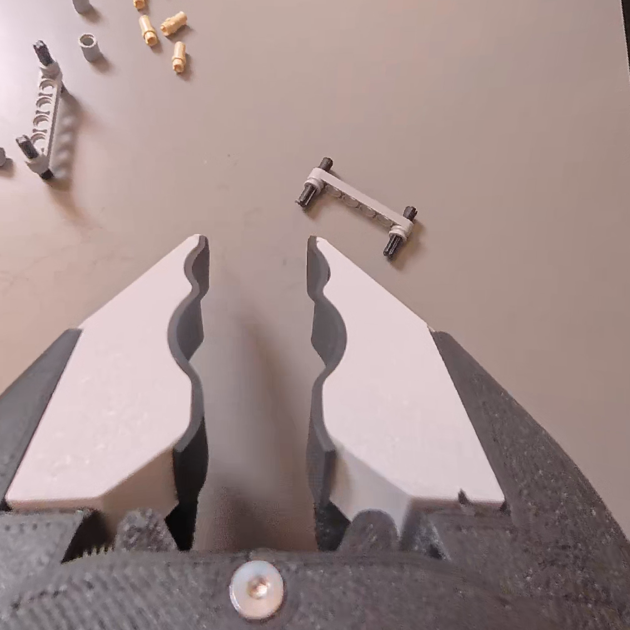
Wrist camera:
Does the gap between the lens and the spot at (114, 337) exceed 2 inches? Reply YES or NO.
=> YES
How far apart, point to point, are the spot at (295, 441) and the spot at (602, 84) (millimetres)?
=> 227 millimetres
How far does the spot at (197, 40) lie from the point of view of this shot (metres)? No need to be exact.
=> 0.19 metres
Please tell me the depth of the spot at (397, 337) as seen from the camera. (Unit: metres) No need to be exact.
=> 0.10 metres
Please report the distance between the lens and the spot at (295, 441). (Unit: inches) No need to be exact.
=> 6 inches
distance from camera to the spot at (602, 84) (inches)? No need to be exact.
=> 9 inches
